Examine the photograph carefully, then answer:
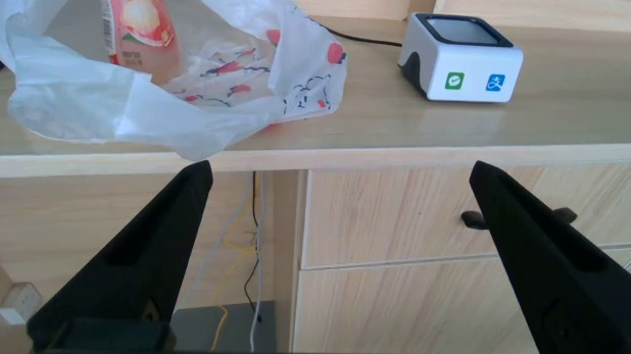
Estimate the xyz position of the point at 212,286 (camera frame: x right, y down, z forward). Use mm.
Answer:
(-326, 343, 1015)

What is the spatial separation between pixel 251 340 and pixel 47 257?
0.608 metres

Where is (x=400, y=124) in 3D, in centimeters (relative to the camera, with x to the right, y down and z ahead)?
(8.3, -5.2, 32.7)

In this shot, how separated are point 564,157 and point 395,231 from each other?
19.6 cm

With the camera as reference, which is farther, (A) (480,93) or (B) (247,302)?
(B) (247,302)

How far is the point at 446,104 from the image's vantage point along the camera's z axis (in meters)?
0.363

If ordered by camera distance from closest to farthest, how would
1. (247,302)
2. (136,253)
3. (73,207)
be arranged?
1. (136,253)
2. (73,207)
3. (247,302)

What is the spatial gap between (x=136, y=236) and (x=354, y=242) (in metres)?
0.326

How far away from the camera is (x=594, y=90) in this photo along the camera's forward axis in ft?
1.500

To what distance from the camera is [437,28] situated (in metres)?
0.364

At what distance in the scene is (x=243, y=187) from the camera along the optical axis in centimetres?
79.2

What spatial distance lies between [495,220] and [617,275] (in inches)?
1.50

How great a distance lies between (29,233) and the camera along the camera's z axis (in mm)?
798

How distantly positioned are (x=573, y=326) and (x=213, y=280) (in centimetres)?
103.3

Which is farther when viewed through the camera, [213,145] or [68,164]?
[68,164]

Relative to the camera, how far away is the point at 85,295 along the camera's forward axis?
0.223 feet

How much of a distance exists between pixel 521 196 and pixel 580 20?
1.002 m

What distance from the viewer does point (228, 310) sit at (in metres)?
1.036

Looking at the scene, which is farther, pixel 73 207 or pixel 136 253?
pixel 73 207

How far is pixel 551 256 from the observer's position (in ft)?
0.269

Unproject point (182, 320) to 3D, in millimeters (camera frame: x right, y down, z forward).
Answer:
(-423, 454, 1013)

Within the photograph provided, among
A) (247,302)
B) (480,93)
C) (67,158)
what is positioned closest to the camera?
(67,158)

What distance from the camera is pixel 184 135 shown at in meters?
0.187
